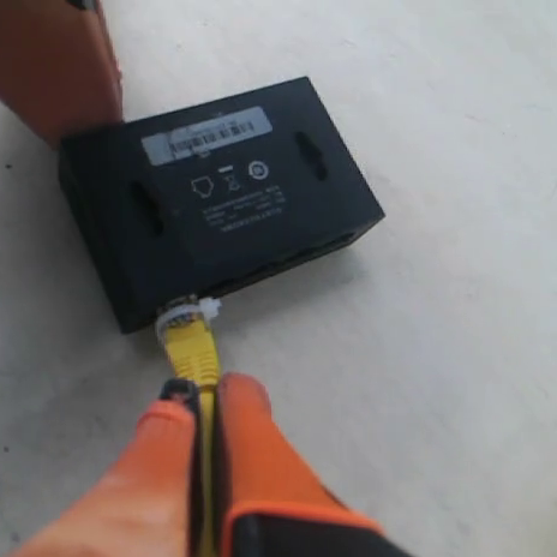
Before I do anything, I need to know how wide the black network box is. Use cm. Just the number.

5.3

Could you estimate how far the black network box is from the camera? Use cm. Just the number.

16.2

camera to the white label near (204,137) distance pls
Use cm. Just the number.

16.9

